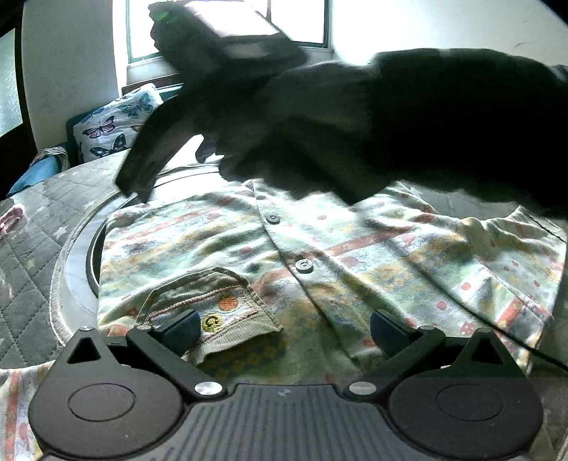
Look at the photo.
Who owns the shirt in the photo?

I can't tell from the photo who owns the shirt.

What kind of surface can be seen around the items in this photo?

A grey quilted cover, like one on a bed.

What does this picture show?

A black robotic gripper reaches over a pale patterned shirt spread on a grey quilted surface, with a black game controller in front and a pillow and window behind.

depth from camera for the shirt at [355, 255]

roughly 7.8 inches

